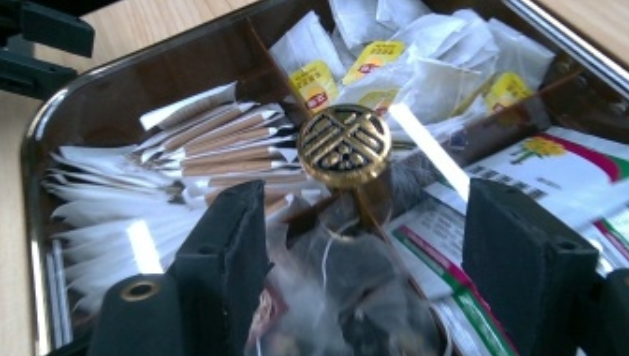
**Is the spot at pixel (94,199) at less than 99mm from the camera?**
No

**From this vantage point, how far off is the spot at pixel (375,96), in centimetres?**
Maybe 19.2cm.

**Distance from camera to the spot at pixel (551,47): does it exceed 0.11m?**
Yes

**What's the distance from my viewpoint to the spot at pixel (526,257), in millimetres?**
That's 74mm.

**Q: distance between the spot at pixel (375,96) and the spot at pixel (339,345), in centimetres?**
11.3cm or so.

